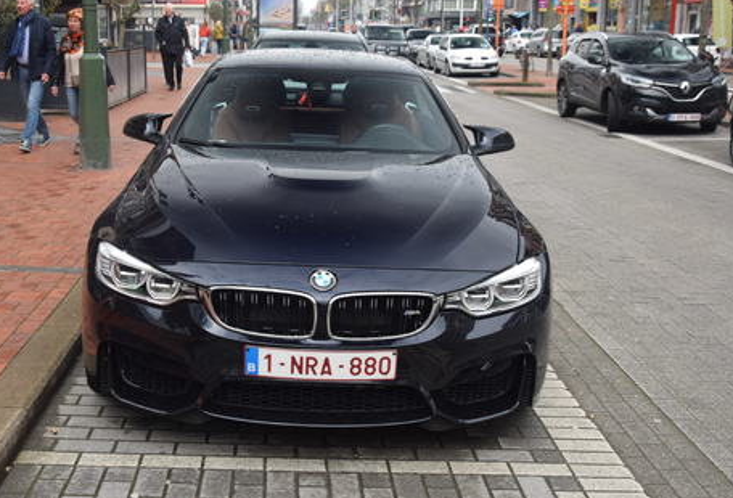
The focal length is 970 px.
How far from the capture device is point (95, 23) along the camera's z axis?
992 centimetres

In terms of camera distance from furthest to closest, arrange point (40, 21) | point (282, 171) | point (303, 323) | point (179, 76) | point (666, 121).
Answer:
point (179, 76), point (666, 121), point (40, 21), point (282, 171), point (303, 323)

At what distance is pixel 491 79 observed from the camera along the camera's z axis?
110 ft

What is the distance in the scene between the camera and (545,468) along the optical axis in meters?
3.77

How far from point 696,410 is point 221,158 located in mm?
2501

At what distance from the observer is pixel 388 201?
4.10 m

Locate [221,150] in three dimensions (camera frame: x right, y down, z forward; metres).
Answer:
(-0.74, -0.50, 4.86)

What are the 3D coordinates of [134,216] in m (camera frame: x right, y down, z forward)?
(-0.97, -0.14, 4.00)

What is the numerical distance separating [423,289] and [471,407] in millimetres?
545

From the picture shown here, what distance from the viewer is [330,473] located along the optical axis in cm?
365

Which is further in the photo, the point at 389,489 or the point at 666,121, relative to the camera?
the point at 666,121

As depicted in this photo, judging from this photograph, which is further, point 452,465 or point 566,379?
point 566,379

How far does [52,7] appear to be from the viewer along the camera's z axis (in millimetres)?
30557

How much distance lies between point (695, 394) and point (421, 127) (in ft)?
6.38

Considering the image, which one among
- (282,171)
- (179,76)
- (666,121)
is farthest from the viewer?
(179,76)

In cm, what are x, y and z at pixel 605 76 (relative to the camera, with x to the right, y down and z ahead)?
(421, -306, 1720)

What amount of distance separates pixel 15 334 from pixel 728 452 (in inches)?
131

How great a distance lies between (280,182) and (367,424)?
1.21 m

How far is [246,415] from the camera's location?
363 cm

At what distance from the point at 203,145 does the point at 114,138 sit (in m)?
8.61

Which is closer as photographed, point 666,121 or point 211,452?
point 211,452

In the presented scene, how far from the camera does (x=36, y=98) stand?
36.6ft

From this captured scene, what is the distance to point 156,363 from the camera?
3622 mm
